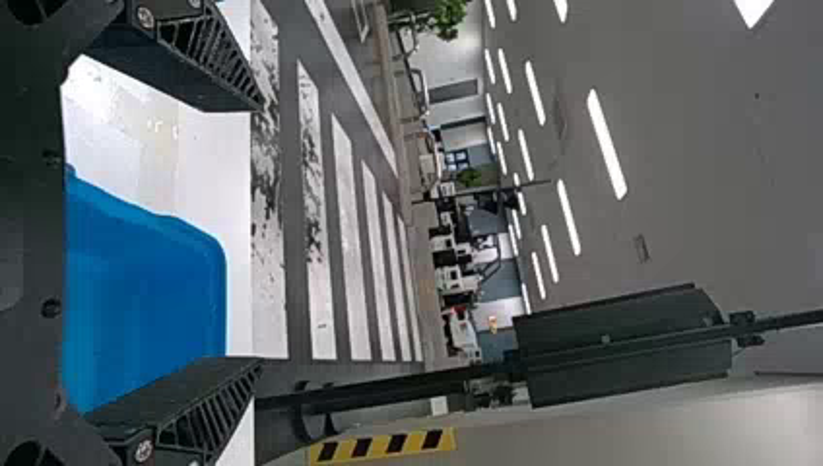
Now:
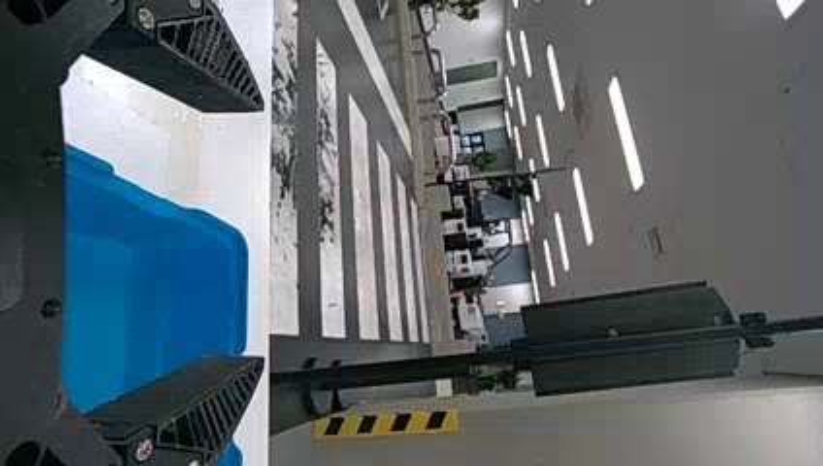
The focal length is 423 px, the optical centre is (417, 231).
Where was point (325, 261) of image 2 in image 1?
[313, 281]
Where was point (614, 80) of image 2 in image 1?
[592, 93]
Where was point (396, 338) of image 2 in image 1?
[389, 358]
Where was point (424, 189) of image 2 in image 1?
[410, 206]
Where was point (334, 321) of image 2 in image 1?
[325, 342]
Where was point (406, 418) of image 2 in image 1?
[401, 439]
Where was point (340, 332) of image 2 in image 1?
[331, 354]
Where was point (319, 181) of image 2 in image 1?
[304, 201]
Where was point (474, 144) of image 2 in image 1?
[459, 161]
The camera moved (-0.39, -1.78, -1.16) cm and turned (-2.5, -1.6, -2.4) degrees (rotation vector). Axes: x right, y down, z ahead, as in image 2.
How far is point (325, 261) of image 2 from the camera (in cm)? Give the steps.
Same point in image 1: (313, 281)
Lens distortion: small
Corrected for the turn = (313, 281) rotated by (2.5, 1.6, 2.4) degrees = (324, 258)
Disparity in y = 258 - 261 = -3 px, too small to triangulate
Depth ≈ 283.9 cm
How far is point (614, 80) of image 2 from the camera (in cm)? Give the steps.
Same point in image 1: (592, 93)
Lens distortion: small
Corrected for the turn = (592, 93) rotated by (2.5, 1.6, 2.4) degrees = (615, 78)
Disparity in y = 78 - 80 = -2 px, too small to triangulate
Depth ≈ 435.0 cm
